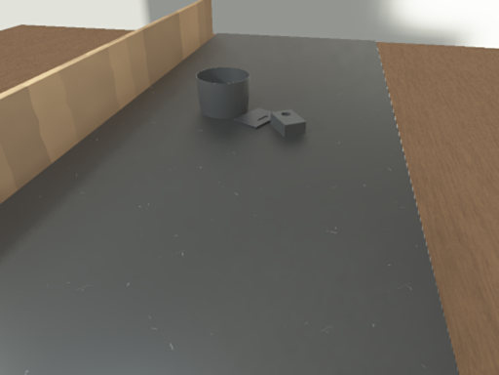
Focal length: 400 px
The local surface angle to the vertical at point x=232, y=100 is 3 deg.
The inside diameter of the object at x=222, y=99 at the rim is 0.143 metres.
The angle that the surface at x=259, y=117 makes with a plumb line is 88 deg.
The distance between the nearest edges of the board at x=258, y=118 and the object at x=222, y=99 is 0.013 metres.
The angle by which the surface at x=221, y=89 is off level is 89 deg.
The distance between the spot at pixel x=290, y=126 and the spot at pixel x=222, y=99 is 0.204 metres.
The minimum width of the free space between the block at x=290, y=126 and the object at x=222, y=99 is 0.094 metres.
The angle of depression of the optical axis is 33 deg.
